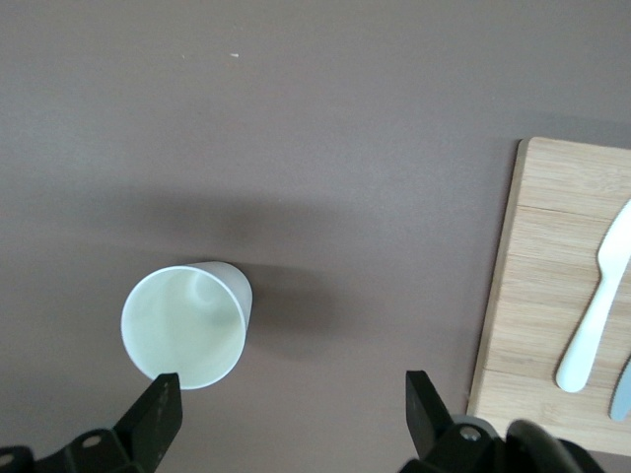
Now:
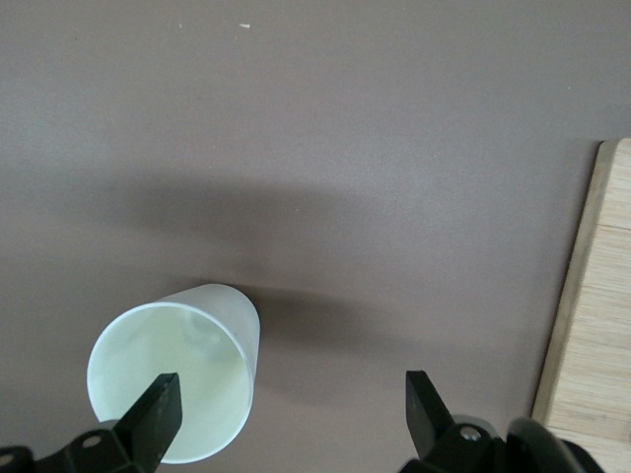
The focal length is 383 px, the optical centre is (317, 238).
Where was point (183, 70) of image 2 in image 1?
[186, 91]
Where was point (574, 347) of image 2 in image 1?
[504, 304]
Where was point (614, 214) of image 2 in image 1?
[529, 196]
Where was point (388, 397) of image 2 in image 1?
[359, 351]
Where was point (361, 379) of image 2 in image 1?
[336, 337]
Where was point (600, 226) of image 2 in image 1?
[519, 206]
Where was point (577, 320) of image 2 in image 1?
[505, 282]
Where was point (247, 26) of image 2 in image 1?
[237, 55]
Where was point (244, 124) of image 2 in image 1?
[235, 133]
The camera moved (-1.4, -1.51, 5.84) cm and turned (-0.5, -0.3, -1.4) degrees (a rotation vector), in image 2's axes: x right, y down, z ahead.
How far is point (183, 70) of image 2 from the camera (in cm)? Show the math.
Same point in image 1: (186, 91)
Lens distortion: small
Corrected for the turn = (186, 91) rotated by (0.5, 0.3, 1.4) degrees = (191, 84)
Parallax in y = 84 - 70 = 14 px
Pixels from centre = 84 - 238 = -154 px
Depth = (focal length · move down - pixels from centre · move ahead) / parallax = (383 · (-1.51) - (-154) · 5.84) / 14 = (-578.33 - (-899.36)) / 14 = 321.03 / 14 = 22.9 cm
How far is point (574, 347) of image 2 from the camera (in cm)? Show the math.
Same point in image 1: (504, 304)
Lens distortion: small
Corrected for the turn = (504, 304) rotated by (0.5, 0.3, 1.4) degrees = (505, 305)
Parallax in x = 505 - 574 = -69 px
Pixels from centre = 505 - 317 = 188 px
Depth = (focal length · move right - pixels from centre · move ahead) / parallax = (383 · (-1.4) - 188 · 5.84) / (-69) = (-536.2 - 1097.92) / (-69) = -1634.12 / (-69) = 23.7 cm
